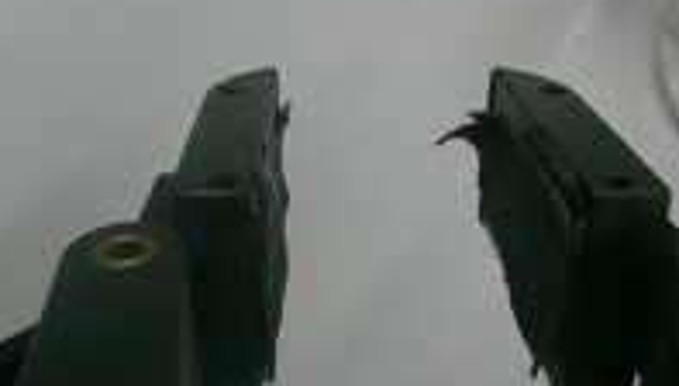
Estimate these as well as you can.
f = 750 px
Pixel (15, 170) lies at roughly 160mm from the camera.
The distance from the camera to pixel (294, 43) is 190mm.
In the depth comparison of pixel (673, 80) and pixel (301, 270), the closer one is pixel (301, 270).
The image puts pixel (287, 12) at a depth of 193mm.
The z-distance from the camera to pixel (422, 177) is 185mm.
